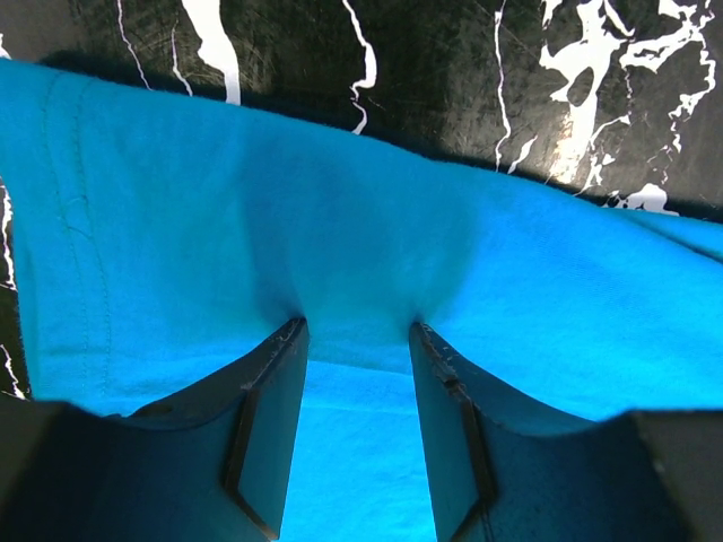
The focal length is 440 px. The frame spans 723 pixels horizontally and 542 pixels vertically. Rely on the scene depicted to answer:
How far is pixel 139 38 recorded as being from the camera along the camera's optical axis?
0.11m

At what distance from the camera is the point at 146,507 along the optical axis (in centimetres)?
5.0

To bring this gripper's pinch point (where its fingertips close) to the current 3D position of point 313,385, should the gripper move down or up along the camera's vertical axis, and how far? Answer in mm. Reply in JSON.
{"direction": "down", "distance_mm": 21}

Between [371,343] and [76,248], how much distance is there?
96 millimetres

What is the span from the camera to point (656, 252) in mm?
137

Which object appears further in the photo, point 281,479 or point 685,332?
point 685,332

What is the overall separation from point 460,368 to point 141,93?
0.331 ft

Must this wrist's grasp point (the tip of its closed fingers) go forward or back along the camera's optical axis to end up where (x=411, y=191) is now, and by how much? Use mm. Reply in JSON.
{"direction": "back", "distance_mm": 20}

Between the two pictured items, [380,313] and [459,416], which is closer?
[459,416]

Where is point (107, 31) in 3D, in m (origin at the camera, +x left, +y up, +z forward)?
(0.062, 0.059, 0.106)

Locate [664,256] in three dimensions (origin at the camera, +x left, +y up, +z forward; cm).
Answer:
(-9.5, 0.6, 13.8)

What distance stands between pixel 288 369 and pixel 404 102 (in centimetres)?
7.9

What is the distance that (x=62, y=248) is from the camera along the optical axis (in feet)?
0.41

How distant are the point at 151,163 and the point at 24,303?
0.06 m

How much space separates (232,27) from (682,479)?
120 millimetres

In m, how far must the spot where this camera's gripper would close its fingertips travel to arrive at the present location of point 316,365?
0.02

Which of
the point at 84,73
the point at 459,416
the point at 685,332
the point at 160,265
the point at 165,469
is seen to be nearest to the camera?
the point at 165,469

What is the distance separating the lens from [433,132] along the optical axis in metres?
0.12

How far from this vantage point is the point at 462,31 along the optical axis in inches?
4.36

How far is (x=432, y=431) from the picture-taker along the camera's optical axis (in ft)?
0.38

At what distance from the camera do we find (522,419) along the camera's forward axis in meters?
0.07

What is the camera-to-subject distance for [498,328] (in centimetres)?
15.2

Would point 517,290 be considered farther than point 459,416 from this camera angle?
Yes

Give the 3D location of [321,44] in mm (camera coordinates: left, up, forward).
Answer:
(11, 58, 110)

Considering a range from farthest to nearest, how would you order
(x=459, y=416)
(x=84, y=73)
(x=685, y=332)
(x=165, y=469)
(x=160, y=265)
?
(x=685, y=332), (x=160, y=265), (x=84, y=73), (x=459, y=416), (x=165, y=469)

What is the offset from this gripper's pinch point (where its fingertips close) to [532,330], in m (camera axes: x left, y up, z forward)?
(-0.061, 0.000, 0.004)

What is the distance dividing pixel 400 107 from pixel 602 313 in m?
0.10
